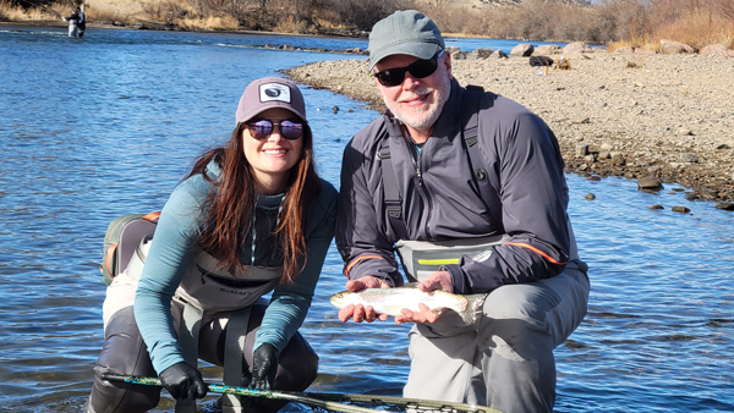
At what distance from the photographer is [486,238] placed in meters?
3.83

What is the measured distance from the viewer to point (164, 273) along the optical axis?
140 inches

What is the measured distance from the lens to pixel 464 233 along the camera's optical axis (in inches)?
151

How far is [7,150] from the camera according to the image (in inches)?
501

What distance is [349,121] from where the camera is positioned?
17.5 m

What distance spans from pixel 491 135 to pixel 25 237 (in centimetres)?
594

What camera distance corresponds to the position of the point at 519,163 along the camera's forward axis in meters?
3.55

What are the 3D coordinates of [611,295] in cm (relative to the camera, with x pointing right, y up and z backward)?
(210, -76, -659)

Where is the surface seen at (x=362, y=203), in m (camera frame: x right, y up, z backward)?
(-0.02, 0.02, -3.94)

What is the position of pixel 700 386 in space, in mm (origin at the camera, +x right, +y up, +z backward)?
(2093, -1133, -4820)

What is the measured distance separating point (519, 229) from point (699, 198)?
23.3ft

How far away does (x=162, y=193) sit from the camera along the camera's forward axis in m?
10.3

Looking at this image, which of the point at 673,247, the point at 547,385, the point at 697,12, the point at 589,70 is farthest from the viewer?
the point at 697,12

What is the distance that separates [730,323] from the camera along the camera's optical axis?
5871 millimetres

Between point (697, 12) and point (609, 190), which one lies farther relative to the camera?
point (697, 12)

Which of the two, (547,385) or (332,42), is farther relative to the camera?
(332,42)

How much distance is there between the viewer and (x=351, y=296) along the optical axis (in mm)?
3510

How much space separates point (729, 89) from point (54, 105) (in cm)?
1563

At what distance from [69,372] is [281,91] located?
2.50m

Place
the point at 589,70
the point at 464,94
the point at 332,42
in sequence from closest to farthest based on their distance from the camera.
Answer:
1. the point at 464,94
2. the point at 589,70
3. the point at 332,42

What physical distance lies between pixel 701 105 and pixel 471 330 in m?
12.7

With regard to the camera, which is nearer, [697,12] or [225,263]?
[225,263]

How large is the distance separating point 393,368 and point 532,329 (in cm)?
202
